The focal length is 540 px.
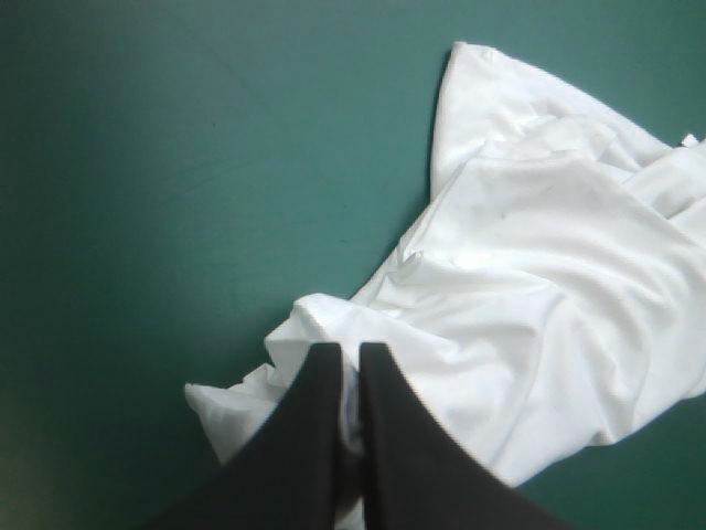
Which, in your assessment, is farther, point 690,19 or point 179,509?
point 690,19

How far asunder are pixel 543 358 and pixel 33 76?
361mm

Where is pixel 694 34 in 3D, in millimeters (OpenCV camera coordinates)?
(303, -178, 483)

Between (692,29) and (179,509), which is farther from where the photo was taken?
(692,29)

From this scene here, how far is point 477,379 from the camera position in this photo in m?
0.342

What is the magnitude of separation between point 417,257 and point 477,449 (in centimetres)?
12.1

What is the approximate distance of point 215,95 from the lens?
362 millimetres

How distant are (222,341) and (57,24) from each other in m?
0.224

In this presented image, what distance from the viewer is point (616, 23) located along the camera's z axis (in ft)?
1.519

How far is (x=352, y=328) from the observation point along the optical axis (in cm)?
32.0

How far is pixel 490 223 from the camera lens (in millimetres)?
371

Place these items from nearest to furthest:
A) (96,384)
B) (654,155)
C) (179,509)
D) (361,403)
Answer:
(179,509)
(361,403)
(96,384)
(654,155)

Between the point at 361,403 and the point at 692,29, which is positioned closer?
the point at 361,403

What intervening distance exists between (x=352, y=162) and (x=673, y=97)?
0.948 ft

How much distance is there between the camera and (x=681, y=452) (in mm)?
385

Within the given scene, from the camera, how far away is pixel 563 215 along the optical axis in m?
0.381

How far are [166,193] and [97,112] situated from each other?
0.066m

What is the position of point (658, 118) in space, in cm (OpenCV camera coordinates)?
(25.3, -9.8, 45.1)

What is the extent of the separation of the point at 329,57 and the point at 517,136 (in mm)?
148

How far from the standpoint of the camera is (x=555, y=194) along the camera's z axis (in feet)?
1.237

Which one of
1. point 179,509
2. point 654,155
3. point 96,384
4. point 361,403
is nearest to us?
point 179,509

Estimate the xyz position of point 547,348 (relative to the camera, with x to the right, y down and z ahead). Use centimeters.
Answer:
(12.7, 7.0, 34.9)

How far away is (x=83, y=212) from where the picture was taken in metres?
0.327
